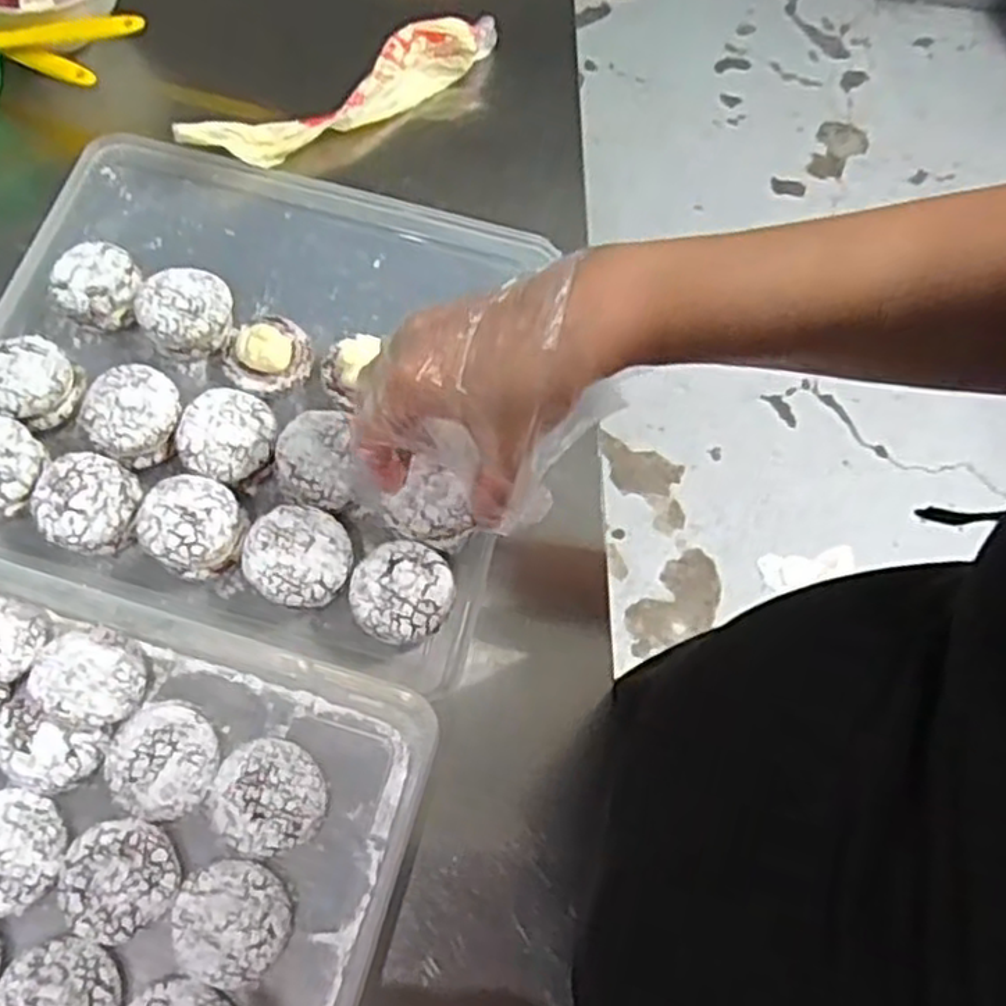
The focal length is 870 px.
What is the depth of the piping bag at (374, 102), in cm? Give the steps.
Opposite edges: (195, 148), (495, 20)
Physical size: about 20.4 cm
Apparent size = sqrt((495 - 195)^2 + (148 - 20)^2) = 326 px
Distance = focal length * physical size / apparent size = 870 * 20.4 / 326 = 54.4 cm
